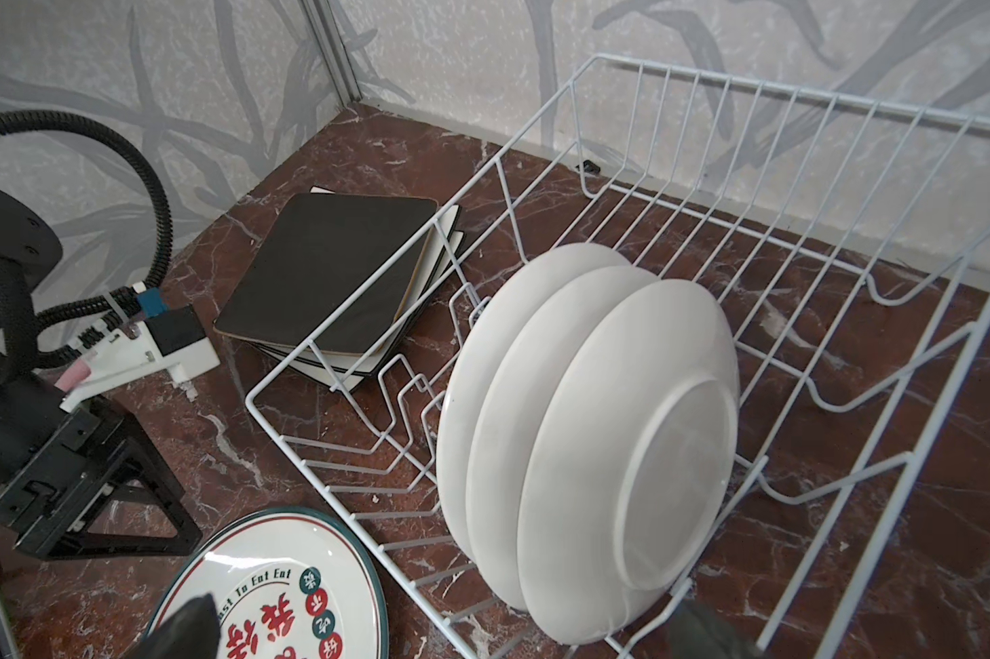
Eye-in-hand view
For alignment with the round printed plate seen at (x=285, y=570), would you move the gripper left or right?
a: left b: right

a: left

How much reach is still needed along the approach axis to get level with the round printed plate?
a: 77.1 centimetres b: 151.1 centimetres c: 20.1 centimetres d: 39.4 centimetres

c: 20.1 centimetres

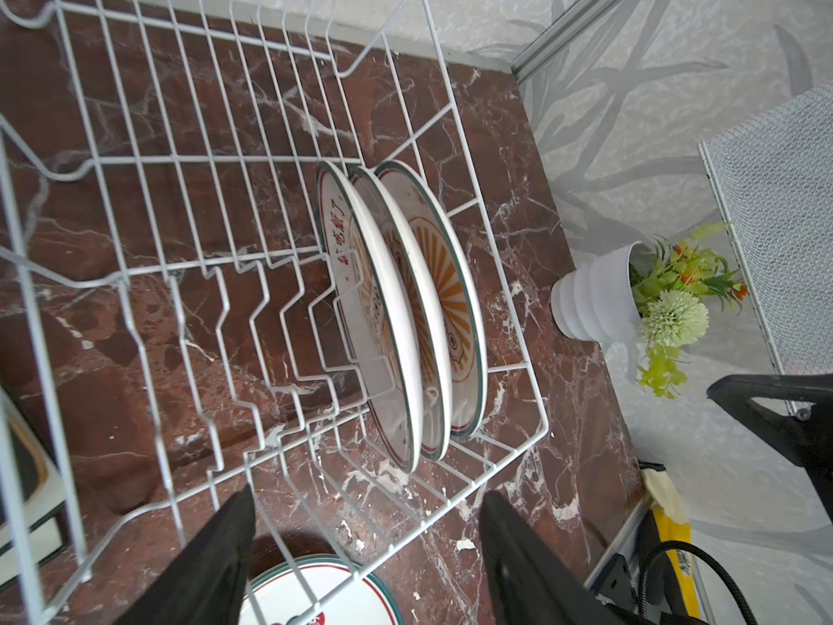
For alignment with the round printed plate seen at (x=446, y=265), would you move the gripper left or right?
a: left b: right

b: right

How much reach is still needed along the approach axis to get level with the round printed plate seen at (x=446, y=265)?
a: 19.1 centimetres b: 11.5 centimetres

b: 11.5 centimetres

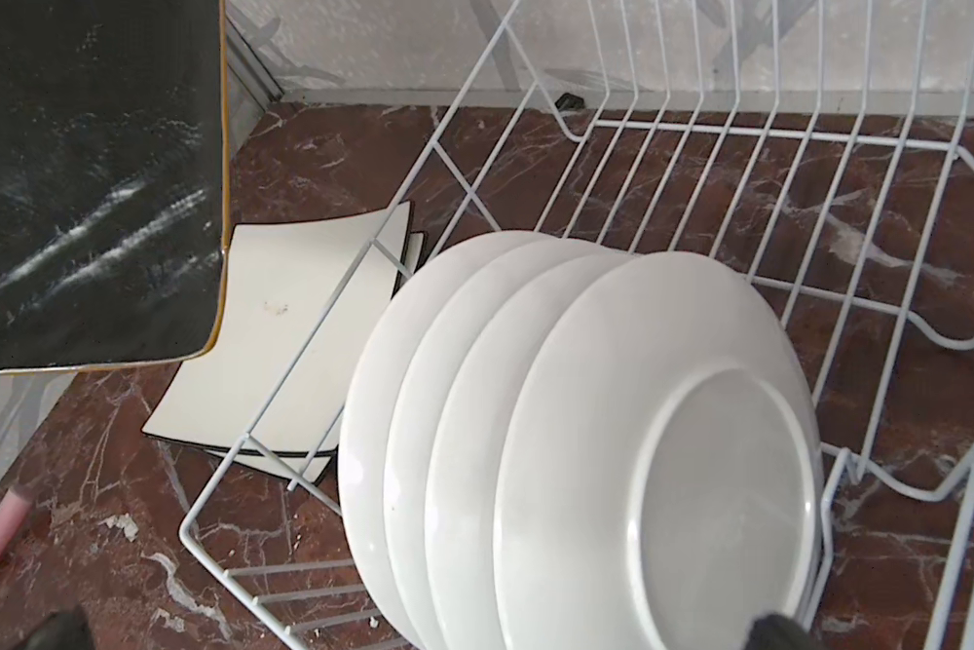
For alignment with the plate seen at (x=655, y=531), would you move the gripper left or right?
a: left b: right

b: right

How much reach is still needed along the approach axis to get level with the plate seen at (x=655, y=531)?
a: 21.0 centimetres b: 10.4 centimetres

b: 10.4 centimetres

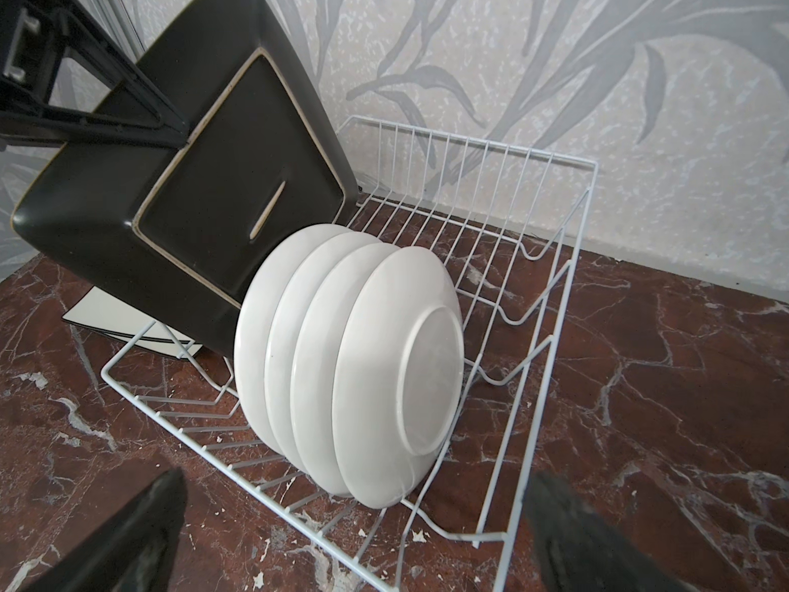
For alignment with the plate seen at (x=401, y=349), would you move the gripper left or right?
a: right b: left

a: right

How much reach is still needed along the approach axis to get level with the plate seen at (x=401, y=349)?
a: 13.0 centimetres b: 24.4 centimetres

a: 13.0 centimetres

